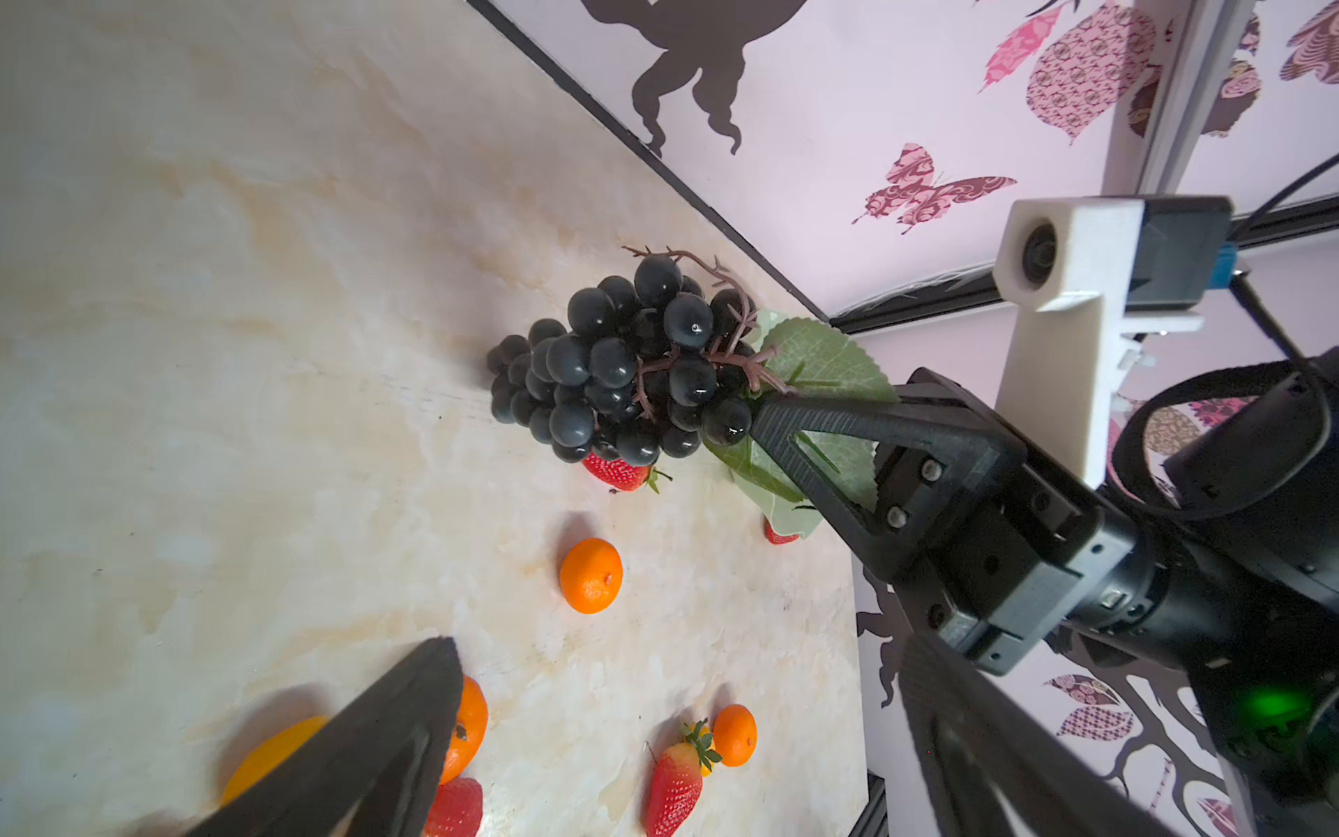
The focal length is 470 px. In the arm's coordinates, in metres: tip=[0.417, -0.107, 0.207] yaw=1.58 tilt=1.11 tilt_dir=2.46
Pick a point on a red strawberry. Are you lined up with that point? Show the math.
Red strawberry: at (457, 806)
Spot straight below the gripper: (323, 605)
Offset right in the image ≈ 0.061 m
Offset up in the image ≈ -0.085 m
Image right, in the arm's axes = (cos(yaw), sin(yaw)) = (cos(1.58), sin(1.58)) = (-0.009, 1.000)
Image up, in the arm's axes = (-sin(yaw), cos(yaw)) = (-1.000, -0.009)
Move = offset right * image right + offset up * image up = 0.061 * (-0.009, 1.000) + (-0.085) * (-1.000, -0.009) = (0.084, 0.062) m
Target = tip + move = (0.417, -0.107) + (0.084, 0.062) = (0.501, -0.045) m
Length of the move = sqrt(0.084^2 + 0.062^2) = 0.104 m
Lined up (within 0.02 m)? 0.104 >= 0.02, so no
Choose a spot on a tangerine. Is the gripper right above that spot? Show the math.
Tangerine: at (593, 565)
Spot straight below the gripper: (323, 605)
Offset right in the image ≈ 0.134 m
Offset up in the image ≈ 0.013 m
Image right, in the arm's axes = (cos(yaw), sin(yaw)) = (cos(1.58), sin(1.58)) = (-0.009, 1.000)
Image up, in the arm's axes = (-sin(yaw), cos(yaw)) = (-1.000, -0.009)
Move = offset right * image right + offset up * image up = 0.134 * (-0.009, 1.000) + 0.013 * (-1.000, -0.009) = (-0.014, 0.134) m
Target = tip + move = (0.417, -0.107) + (-0.014, 0.134) = (0.403, 0.027) m
Length of the move = sqrt((-0.014)^2 + 0.134^2) = 0.135 m
Lined up (within 0.02 m)? 0.135 >= 0.02, so no
